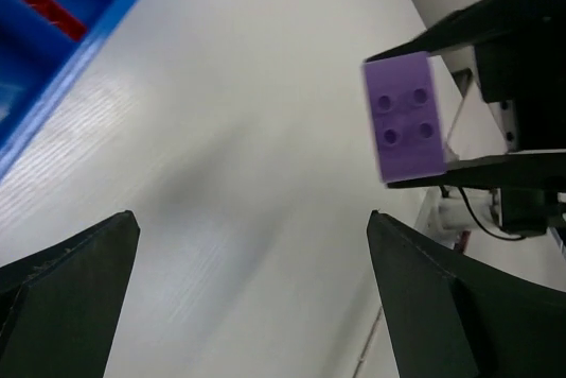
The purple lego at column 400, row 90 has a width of 3.0 cm.
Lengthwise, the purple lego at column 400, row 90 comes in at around 6.0 cm.
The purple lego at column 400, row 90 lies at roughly 19.8 cm from the camera.
